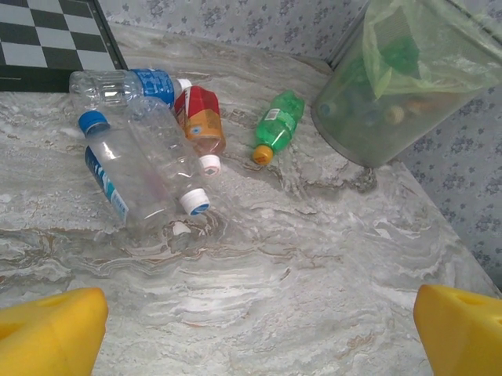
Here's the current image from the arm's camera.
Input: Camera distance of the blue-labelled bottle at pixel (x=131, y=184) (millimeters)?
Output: Its depth is about 320 millimeters.
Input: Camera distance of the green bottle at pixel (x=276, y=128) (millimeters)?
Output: Its depth is about 491 millimeters.
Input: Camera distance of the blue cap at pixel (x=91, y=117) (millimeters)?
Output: Its depth is about 358 millimeters.
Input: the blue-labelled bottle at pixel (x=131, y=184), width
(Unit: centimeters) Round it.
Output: The blue-labelled bottle at pixel (x=131, y=184): about 6 centimeters.
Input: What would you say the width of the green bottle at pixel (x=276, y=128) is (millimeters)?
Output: About 59 millimeters across.
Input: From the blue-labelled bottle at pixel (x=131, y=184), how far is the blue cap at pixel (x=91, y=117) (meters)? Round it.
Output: Around 0.11 meters, point to point.
